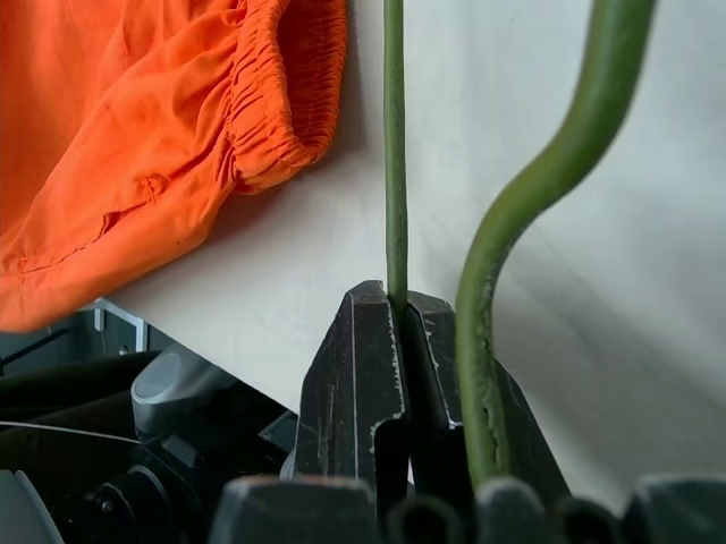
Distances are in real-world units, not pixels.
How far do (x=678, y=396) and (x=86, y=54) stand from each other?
10.57 inches

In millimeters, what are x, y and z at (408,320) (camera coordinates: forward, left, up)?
(78, -9, -9)

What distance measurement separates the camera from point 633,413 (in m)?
0.108

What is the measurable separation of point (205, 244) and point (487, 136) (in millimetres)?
114

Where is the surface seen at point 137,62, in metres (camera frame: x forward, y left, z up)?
(0.176, 0.088, 0.082)

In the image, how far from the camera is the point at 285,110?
126mm

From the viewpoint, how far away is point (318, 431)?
59 mm

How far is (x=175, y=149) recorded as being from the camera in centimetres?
16.1

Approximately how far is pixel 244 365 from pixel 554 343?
0.358 ft

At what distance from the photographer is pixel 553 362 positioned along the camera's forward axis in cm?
11.8

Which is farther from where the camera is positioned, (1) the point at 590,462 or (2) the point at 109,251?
(2) the point at 109,251

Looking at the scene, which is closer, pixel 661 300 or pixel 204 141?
pixel 661 300

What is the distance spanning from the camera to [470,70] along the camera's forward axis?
0.406ft

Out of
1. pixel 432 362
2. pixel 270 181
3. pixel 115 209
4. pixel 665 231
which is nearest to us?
pixel 432 362

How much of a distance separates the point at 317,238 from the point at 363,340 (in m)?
0.089

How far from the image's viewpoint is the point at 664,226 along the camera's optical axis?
10.2cm

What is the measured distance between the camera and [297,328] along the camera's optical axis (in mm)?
158

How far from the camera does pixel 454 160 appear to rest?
0.128 m

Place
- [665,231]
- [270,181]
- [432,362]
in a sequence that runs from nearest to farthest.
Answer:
[432,362] < [665,231] < [270,181]

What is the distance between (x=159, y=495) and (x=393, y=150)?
343mm

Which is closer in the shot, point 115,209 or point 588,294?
point 588,294

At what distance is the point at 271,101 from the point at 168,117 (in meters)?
0.055

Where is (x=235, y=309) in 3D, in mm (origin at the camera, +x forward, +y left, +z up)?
(171, 47, -15)
